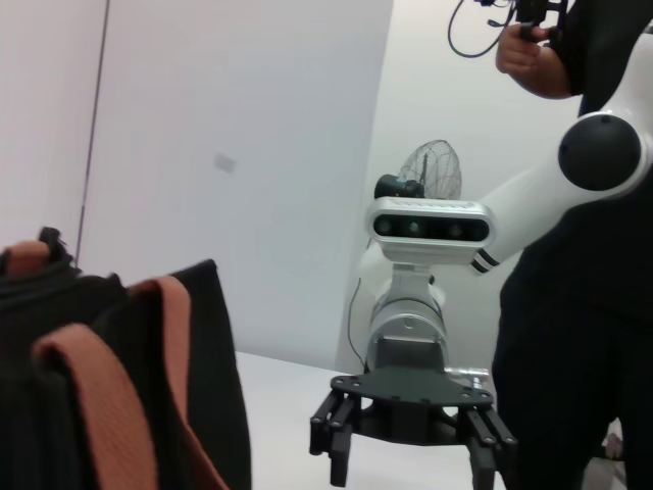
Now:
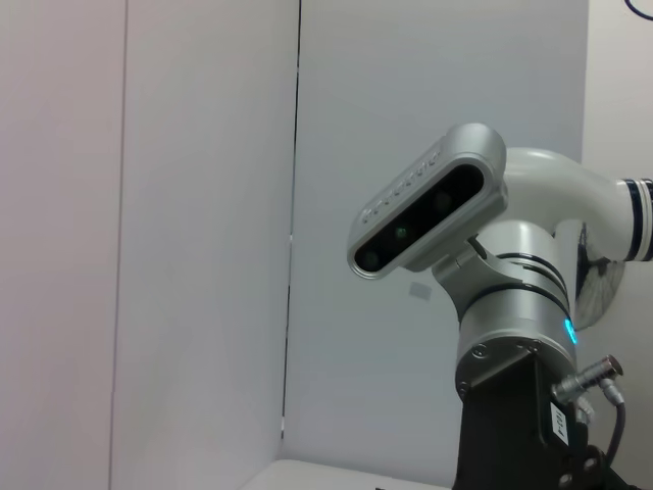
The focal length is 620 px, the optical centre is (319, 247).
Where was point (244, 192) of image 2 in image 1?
[35, 24]
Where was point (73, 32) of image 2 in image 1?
out of view
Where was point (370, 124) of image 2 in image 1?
out of view
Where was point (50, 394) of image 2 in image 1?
out of view
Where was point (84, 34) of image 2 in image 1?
out of view
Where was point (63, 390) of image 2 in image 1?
out of view
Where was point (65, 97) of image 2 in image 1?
out of view
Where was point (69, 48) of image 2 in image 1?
out of view
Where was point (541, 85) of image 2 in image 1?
out of view
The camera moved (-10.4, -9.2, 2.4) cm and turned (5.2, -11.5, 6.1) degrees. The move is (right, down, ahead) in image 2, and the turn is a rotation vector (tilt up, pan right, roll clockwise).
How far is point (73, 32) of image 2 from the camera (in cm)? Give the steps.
Same point in image 1: out of view, so can't triangulate
Depth ≈ 48.7 cm
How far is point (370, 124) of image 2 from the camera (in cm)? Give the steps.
Same point in image 1: out of view, so can't triangulate
Depth ≈ 89.0 cm
